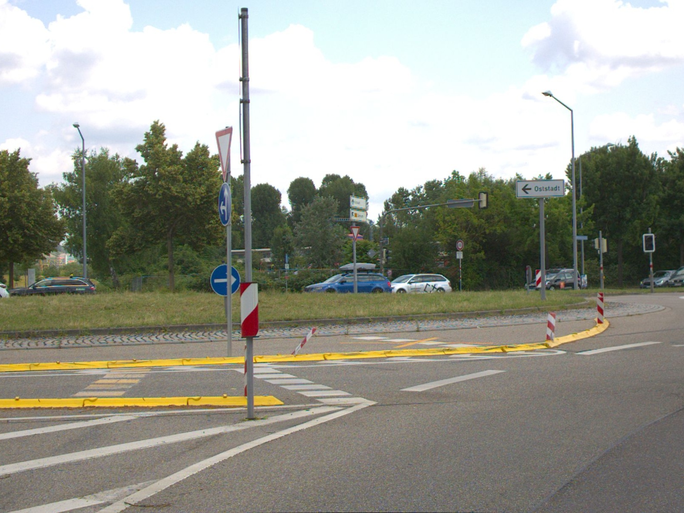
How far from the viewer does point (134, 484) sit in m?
9.89

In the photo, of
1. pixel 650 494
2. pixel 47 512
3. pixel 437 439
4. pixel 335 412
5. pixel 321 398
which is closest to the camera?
pixel 47 512

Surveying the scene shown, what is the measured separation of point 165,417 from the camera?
44.9 ft

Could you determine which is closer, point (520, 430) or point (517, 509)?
point (517, 509)

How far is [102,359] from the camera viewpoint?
2083 centimetres

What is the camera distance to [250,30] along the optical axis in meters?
12.8

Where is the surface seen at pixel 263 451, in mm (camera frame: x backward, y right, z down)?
(-11412, -610, 1506)

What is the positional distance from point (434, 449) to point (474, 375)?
21.2 ft

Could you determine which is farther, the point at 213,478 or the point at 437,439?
the point at 437,439

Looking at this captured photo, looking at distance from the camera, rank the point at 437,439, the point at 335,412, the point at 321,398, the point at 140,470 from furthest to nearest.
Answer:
1. the point at 321,398
2. the point at 335,412
3. the point at 437,439
4. the point at 140,470

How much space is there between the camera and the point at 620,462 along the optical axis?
1096 cm

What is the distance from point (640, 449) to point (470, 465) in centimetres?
169

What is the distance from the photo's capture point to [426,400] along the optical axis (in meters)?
15.2

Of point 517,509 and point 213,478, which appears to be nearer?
point 517,509

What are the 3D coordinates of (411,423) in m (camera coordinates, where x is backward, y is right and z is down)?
(-13.29, 0.63, 1.50)

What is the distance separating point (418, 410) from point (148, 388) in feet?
11.8

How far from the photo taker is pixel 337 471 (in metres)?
10.4

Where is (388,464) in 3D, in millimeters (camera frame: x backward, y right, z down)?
(-10817, 347, 1523)

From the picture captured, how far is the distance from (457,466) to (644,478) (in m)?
1.37

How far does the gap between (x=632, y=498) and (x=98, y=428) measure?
5.30m

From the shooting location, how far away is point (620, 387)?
54.6 ft

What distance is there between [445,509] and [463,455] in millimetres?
2268

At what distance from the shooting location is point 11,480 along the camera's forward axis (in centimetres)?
996
